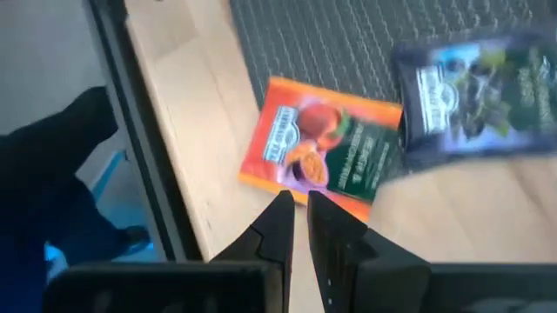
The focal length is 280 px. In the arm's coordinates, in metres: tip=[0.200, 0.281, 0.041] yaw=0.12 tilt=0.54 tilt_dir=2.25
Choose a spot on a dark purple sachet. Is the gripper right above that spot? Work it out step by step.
Dark purple sachet: pixel (474, 91)
Spot straight below the gripper: (323, 198)
Error right in the picture: about 0.076 m
Error up in the picture: about 0.054 m
Picture right, in the arm's axes = (cos(yaw), sin(yaw)) = (cos(0.12), sin(0.12)) = (0.993, 0.120)
Picture up, in the arm's axes = (-sin(yaw), cos(yaw)) = (-0.120, 0.993)
Move = error right * picture right + error up * picture up = 0.076 * (0.993, 0.120) + 0.054 * (-0.120, 0.993) = (0.069, 0.063) m
New position = tip + move = (0.200, 0.281) + (0.069, 0.063) = (0.269, 0.344) m
Length of the move = sqrt(0.069^2 + 0.063^2) = 0.093 m
Lined up (within 0.02 m)? 0.093 >= 0.02, so no
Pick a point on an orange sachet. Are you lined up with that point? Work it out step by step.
Orange sachet: pixel (322, 148)
Spot straight below the gripper: (323, 198)
Error right in the picture: about 0.000 m
Error up in the picture: about 0.028 m
Picture right, in the arm's axes = (cos(yaw), sin(yaw)) = (cos(0.12), sin(0.12)) = (0.993, 0.120)
Picture up, in the arm's axes = (-sin(yaw), cos(yaw)) = (-0.120, 0.993)
Move = error right * picture right + error up * picture up = 0.000 * (0.993, 0.120) + 0.028 * (-0.120, 0.993) = (-0.003, 0.028) m
New position = tip + move = (0.200, 0.281) + (-0.003, 0.028) = (0.197, 0.309) m
Length of the move = sqrt((-0.003)^2 + 0.028^2) = 0.028 m
Lined up (within 0.02 m)? 0.028 >= 0.02, so no
